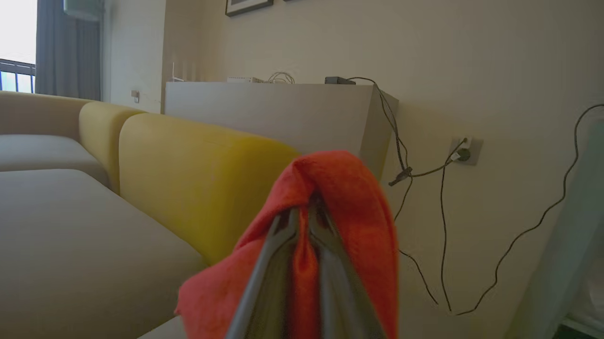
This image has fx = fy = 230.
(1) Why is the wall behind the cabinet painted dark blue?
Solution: The wall isn't dark blue; it's a plain, pale beige colour.
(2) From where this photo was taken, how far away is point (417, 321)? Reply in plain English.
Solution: The z-distance from the camera to point (417, 321) is 487 mm.
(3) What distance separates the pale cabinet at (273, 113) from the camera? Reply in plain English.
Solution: The pale cabinet at (273, 113) appears at a camera distance of 958 mm.
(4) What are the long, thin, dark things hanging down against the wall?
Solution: Electrical cables
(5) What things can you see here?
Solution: There is a sofa with yellow cushions, a red cloth held in a gripper, a pale cabinet, a wall outlet with cables, a curtain and part of some picture frames.
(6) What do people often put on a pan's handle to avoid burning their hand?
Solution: An oven mitt
